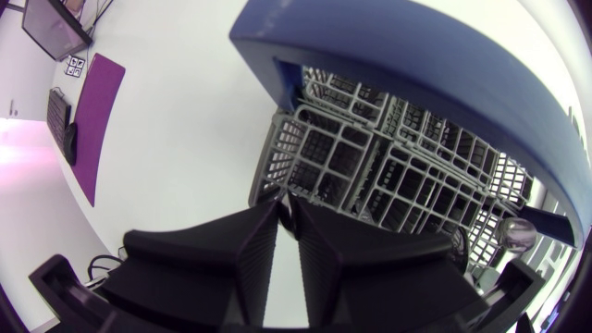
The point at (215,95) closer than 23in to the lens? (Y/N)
Y
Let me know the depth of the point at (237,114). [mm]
258mm, roughly.
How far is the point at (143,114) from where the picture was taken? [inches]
That's 11.6in.
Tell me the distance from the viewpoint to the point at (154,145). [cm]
28.7cm from the camera.
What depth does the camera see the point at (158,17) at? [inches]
Close to 11.8in.
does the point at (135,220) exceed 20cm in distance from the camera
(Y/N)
Y
